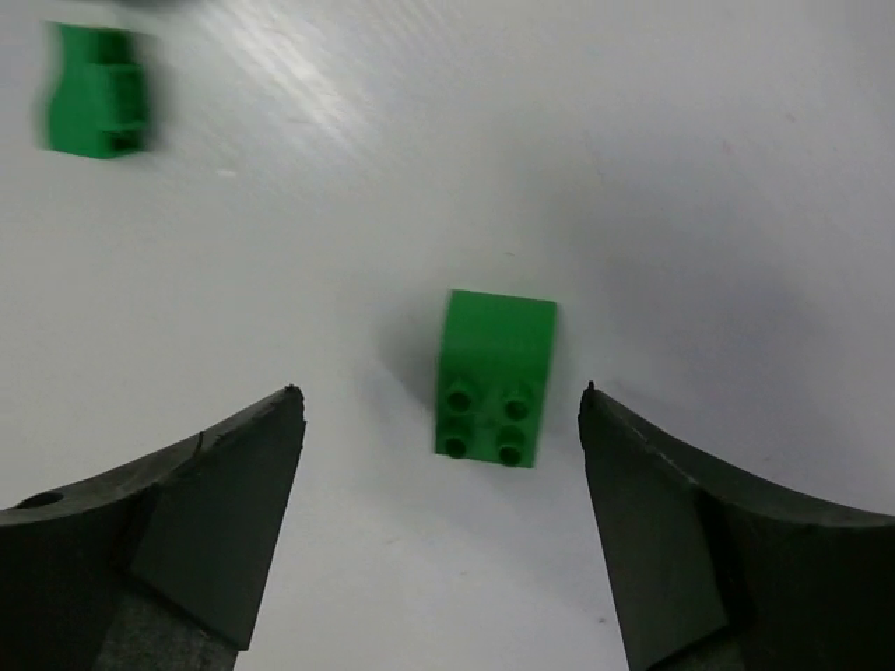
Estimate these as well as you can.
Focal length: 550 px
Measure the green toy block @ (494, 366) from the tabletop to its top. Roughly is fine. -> About 2 centimeters
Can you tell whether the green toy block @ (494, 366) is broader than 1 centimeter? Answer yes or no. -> Yes
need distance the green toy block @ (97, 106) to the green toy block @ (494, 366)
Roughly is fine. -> About 12 centimeters
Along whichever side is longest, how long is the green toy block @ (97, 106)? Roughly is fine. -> About 3 centimeters
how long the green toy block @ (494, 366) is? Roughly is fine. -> About 5 centimeters
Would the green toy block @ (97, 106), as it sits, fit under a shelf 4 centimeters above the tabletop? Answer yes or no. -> Yes
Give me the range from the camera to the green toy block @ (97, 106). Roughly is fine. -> About 14 centimeters
